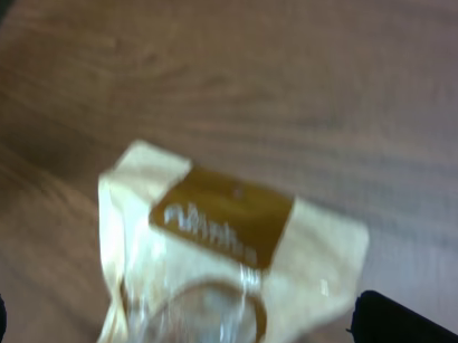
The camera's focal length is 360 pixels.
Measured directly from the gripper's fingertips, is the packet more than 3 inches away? yes
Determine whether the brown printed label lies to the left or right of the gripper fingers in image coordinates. right
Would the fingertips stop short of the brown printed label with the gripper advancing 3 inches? yes
